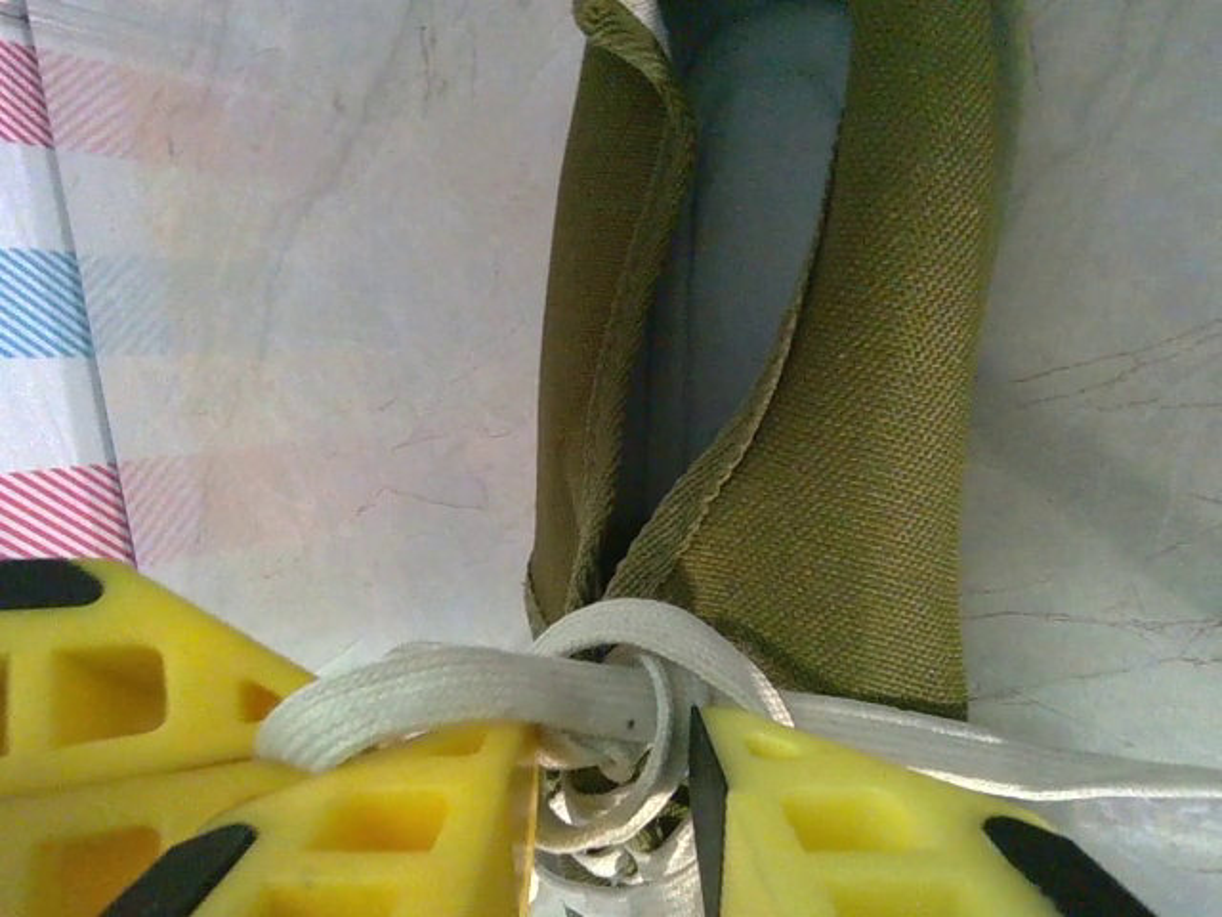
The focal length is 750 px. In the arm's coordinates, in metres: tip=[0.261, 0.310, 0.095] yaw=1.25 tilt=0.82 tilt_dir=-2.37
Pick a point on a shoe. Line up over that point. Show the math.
Shoe: pixel (774, 256)
Going straight down, the gripper lands at: (614, 744)
Error right in the picture ≈ -0.008 m (measured in the arm's xy plane; from this camera angle, the point appears right of the landing spot)
Error up in the picture ≈ 0.064 m
Picture right, in the arm's axes = (cos(yaw), sin(yaw)) = (cos(1.25), sin(1.25)) = (0.315, 0.949)
Picture up, in the arm's axes = (-sin(yaw), cos(yaw)) = (-0.949, 0.315)
Move = error right × picture right + error up × picture up = -0.008 × (0.315, 0.949) + 0.064 × (-0.949, 0.315) = (-0.063, 0.013) m
New position = tip + move = (0.261, 0.310) + (-0.063, 0.013) = (0.198, 0.323) m
Length of the move = √((-0.063)² + 0.013²) = 0.064 m
Already lined up (within 0.02 m)? 0.064 ≥ 0.02, so no
